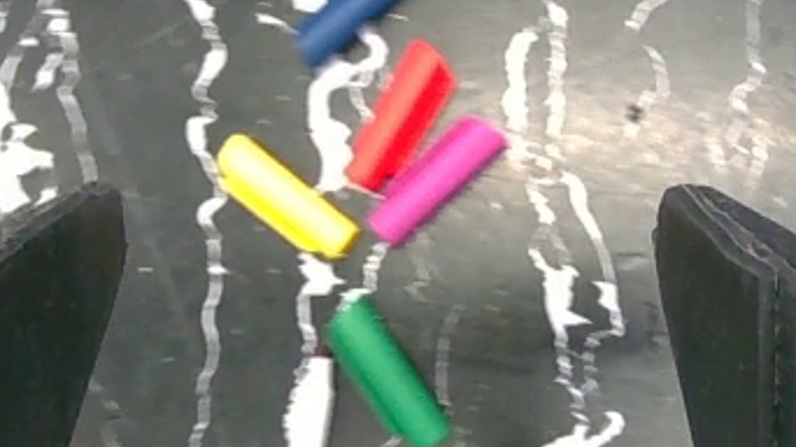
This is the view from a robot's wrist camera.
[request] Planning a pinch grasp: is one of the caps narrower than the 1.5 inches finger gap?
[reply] yes
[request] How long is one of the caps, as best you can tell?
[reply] Probably 1.6 inches.
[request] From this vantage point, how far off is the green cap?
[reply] It's roughly 9.2 inches from the lens.
